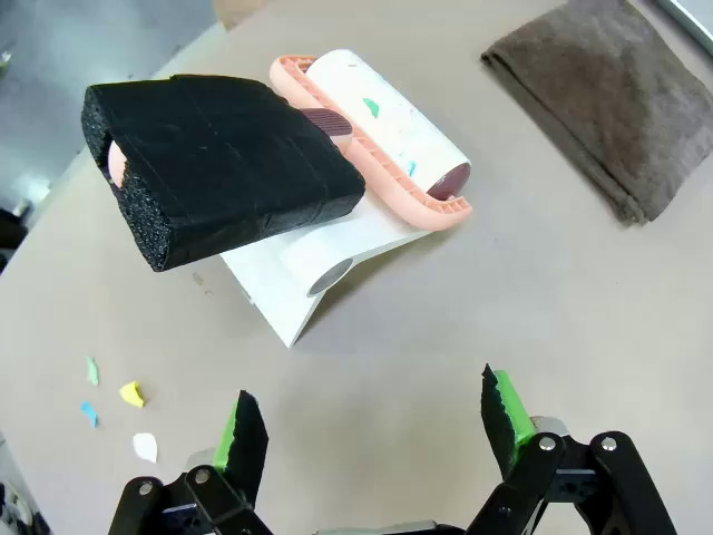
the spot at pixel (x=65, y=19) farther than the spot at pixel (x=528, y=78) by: 57.7 cm
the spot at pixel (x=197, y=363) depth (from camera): 24.9 cm
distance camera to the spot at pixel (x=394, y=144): 18.1 cm
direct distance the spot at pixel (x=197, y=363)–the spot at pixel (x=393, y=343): 13.0 cm
